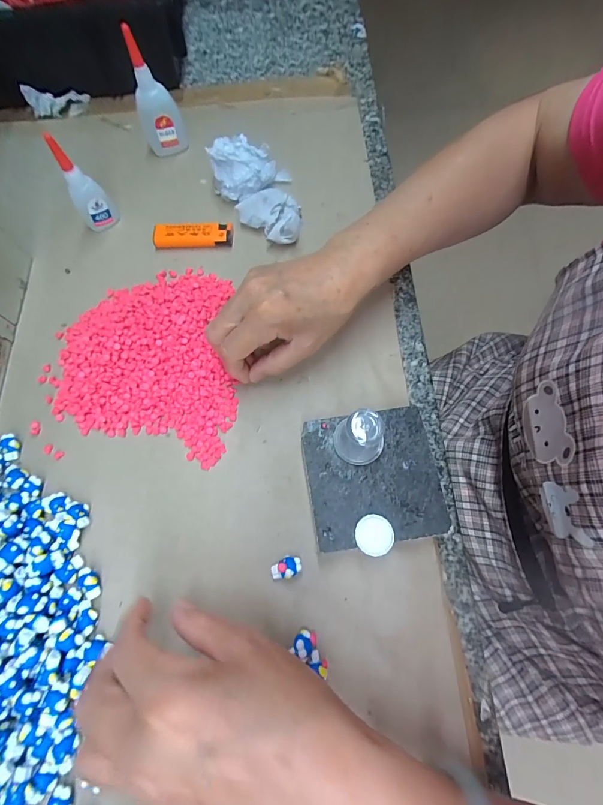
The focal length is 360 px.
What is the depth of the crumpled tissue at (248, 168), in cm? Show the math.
Edges: (217, 194), (282, 170)
Physical size ≈ 7.3 cm
Apparent size = √((282 − 217)² + (194 − 170)²) = 69 px
Depth = focal length × physical size ÷ apparent size = 360 × 7.3 ÷ 69 = 38.1 cm
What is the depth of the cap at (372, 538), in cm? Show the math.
Edges: (374, 514), (374, 557)
Physical size ≈ 3.1 cm
Apparent size = 557 − 514 = 43 px
Depth = focal length × physical size ÷ apparent size = 360 × 3.1 ÷ 43 = 26.0 cm
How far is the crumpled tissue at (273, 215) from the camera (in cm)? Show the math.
Edges: (235, 208), (301, 208)
Physical size ≈ 6.7 cm
Apparent size = 301 − 235 = 66 px
Depth = focal length × physical size ÷ apparent size = 360 × 6.7 ÷ 66 = 36.5 cm
